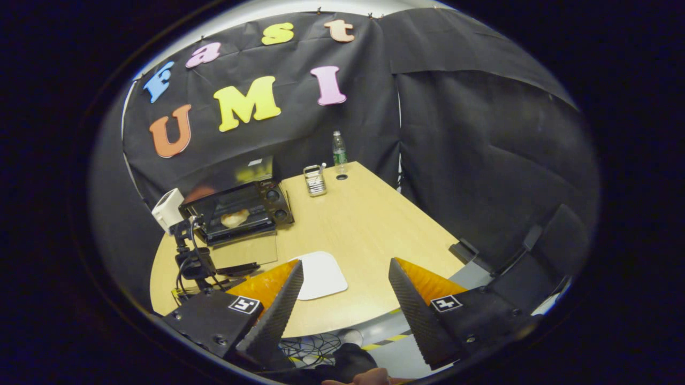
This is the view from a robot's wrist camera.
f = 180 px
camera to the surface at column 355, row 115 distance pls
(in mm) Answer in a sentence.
The distance between the lens and the surface at column 355, row 115 is 949 mm.
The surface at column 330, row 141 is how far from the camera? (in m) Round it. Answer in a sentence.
The surface at column 330, row 141 is at a depth of 0.99 m.
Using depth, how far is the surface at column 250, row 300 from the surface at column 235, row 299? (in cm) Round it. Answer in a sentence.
The segment joining the surface at column 250, row 300 and the surface at column 235, row 299 has a length of 1 cm.
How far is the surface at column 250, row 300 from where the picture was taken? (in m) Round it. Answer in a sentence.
The surface at column 250, row 300 has a depth from the camera of 0.07 m.
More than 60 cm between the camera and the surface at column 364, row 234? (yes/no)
No
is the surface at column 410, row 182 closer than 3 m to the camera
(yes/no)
Yes
